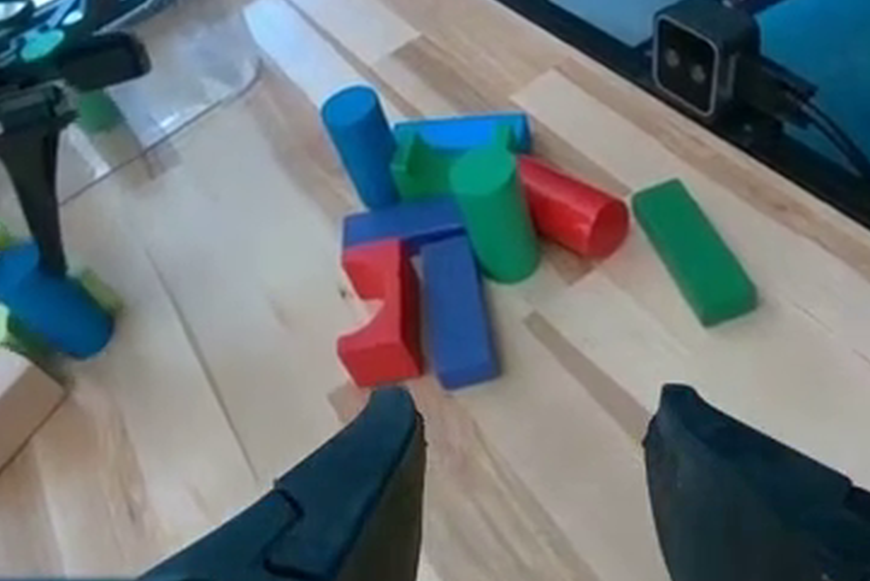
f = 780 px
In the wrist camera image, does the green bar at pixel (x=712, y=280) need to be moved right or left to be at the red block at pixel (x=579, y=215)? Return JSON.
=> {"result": "left"}
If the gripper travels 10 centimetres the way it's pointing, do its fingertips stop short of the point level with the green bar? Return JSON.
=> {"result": true}
